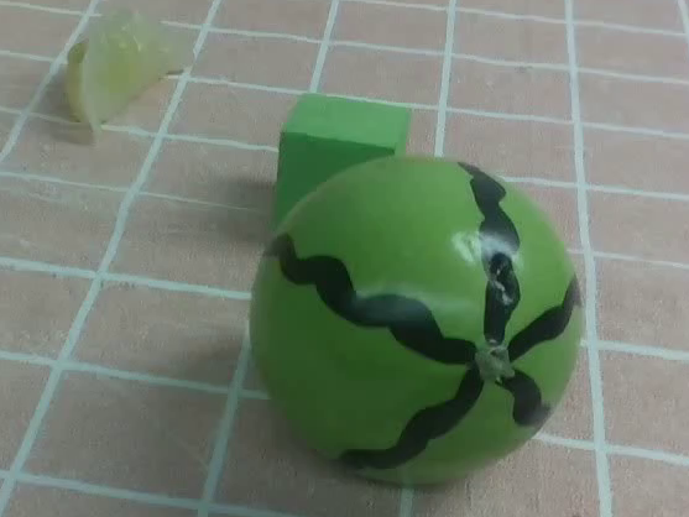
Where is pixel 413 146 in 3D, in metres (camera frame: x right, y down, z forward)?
(0.024, -0.039, 0.399)

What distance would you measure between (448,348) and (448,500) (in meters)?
0.057

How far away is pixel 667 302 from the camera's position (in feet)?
1.126

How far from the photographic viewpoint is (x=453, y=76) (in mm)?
436

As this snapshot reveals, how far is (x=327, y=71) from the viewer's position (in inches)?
17.06

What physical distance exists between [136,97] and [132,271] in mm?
99

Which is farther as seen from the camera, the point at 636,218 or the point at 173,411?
the point at 636,218

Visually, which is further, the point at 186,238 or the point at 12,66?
the point at 12,66

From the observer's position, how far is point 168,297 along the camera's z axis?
1.078 ft

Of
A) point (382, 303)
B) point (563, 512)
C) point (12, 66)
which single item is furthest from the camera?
point (12, 66)

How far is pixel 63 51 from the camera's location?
43.3 cm

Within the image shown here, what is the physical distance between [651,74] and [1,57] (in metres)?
0.247

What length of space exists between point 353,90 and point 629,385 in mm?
164

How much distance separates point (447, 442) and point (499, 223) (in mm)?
49

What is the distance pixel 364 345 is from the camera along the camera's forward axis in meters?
0.240

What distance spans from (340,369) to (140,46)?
0.749 feet

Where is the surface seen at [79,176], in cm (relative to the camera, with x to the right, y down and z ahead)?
(-8.8, -2.8, 37.2)

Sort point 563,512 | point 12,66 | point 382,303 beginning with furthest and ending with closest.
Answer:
point 12,66 > point 563,512 > point 382,303

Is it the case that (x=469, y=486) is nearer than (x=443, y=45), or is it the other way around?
(x=469, y=486)

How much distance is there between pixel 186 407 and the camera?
29.5 centimetres

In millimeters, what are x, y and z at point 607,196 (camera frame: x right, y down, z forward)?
(86, -20, 383)

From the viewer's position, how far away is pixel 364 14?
0.470m

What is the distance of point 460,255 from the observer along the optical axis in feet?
0.791
